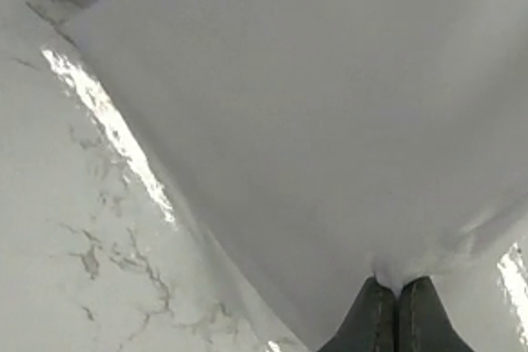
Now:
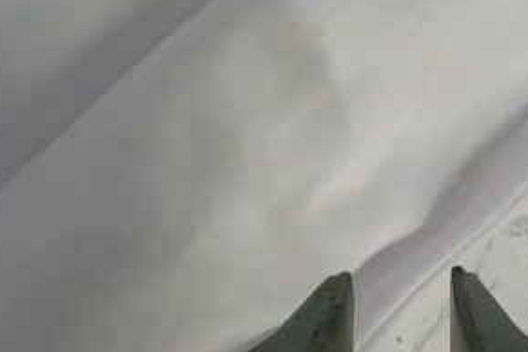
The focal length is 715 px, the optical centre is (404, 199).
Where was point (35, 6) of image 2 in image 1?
out of view
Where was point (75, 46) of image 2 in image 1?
out of view
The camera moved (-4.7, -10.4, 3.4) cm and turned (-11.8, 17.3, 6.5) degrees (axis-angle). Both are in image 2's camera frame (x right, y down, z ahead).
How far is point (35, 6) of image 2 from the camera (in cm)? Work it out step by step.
Match in image 1: out of view, so can't triangulate
Depth by eye ~ 12.2 cm
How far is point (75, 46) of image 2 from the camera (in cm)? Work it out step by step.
Match in image 1: out of view, so can't triangulate
Depth by eye ~ 13.1 cm
